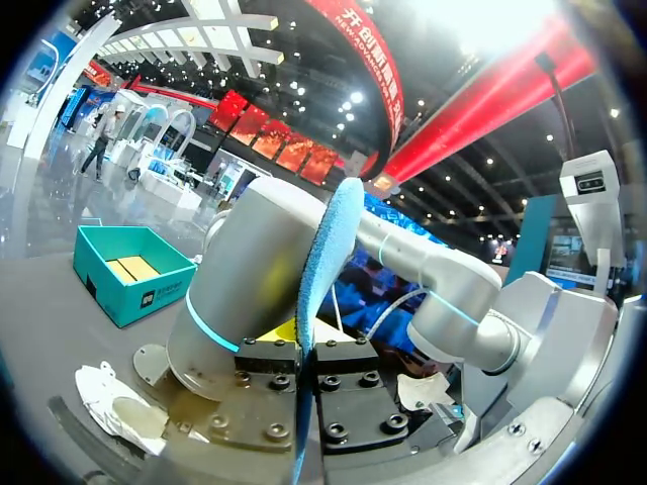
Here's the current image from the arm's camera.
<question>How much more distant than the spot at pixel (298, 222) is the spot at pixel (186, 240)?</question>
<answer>About 3.12m.</answer>
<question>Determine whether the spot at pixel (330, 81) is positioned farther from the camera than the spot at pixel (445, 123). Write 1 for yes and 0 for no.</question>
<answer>1</answer>
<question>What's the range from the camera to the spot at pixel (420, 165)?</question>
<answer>5.04m, roughly.</answer>
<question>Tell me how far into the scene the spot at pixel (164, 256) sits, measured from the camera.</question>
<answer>I'd say 0.68m.</answer>
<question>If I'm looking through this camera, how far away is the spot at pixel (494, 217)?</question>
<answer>Close to 5.16m.</answer>
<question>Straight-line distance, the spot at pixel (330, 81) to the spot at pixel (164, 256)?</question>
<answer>Best guess: 5.48m.</answer>
